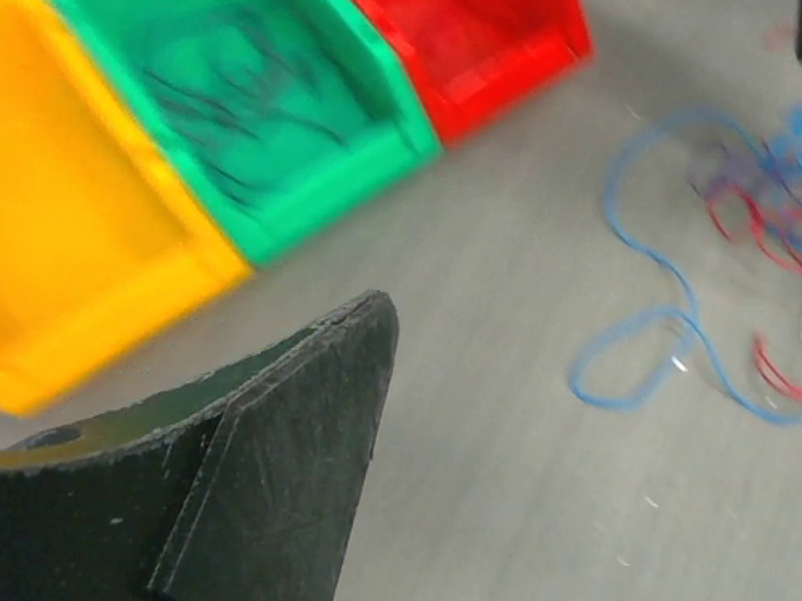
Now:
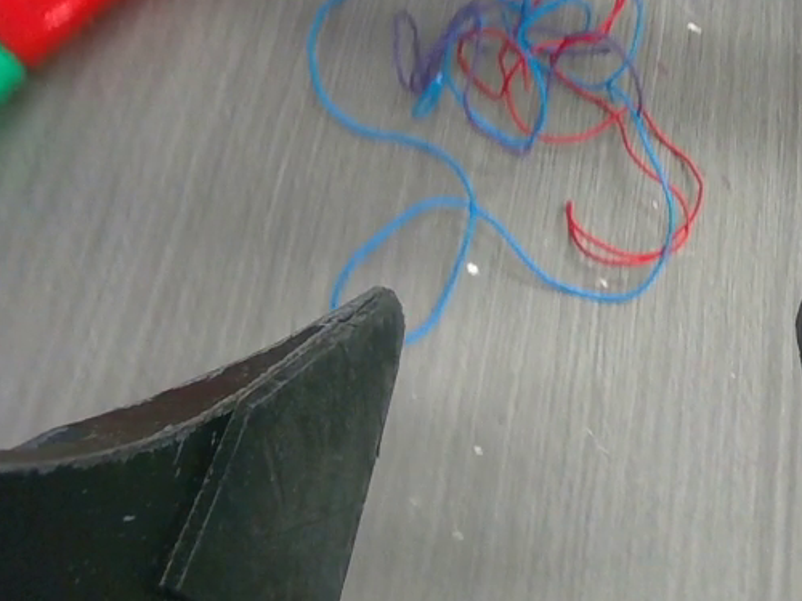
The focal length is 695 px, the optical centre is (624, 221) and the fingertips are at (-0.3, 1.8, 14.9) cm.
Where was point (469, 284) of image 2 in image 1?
[675, 377]
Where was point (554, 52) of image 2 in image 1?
[779, 215]
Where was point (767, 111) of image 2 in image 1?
out of view
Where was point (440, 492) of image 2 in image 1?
[620, 525]
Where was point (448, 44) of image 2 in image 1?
[704, 189]
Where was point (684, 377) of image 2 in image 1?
out of view
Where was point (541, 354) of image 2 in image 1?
[713, 446]
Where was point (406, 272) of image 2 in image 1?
[633, 356]
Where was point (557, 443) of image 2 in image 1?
[708, 515]
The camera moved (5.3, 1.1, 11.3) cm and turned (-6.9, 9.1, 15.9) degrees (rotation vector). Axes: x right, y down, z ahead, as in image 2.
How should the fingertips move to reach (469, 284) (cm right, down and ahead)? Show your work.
In image 1: (675, 377)
Lens distortion: small
With the camera's turn undone = (675, 377) rotated by (6.9, -9.1, -15.9) degrees = (594, 287)
Shift in x = 594 - 469 = 125 px
Pixels from centre = 594 - 624 = -30 px
Depth = (focal length * move right - pixels from centre * move ahead) / shift = (695 * 5.3 - (-30) * 11.3) / 125 = (3683.5 - (-339)) / 125 = 4022.5 / 125 = 32.2 cm
Right of the camera = (x - centre x) * depth / focal length = (469 - 624) * 32.2 / 695 = -7.2 cm
Down from the camera = (y - centre y) * depth / focal length = (284 - 221) * 32.2 / 695 = 2.9 cm
From the fingertips = (right, down, depth) - fingertips = (-7.2, 2.9, 32.2) - (-0.3, 1.8, 14.9) = (-6.9, 1.1, 17.3) cm
Between the fingers? no
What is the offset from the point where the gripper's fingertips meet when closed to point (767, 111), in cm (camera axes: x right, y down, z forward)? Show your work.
In image 1: out of view, so can't triangulate
Depth by eye ~ 39.1 cm
Right of the camera = (x - centre x) * depth / focal length = (767 - 624) * 39.1 / 695 = 8.0 cm
Down from the camera = (y - centre y) * depth / focal length = (111 - 221) * 39.1 / 695 = -6.2 cm
From the fingertips = (right, down, depth) - fingertips = (8.0, -6.2, 39.1) - (-0.3, 1.8, 14.9) = (8.3, -8.0, 24.2) cm
Between the fingers? no
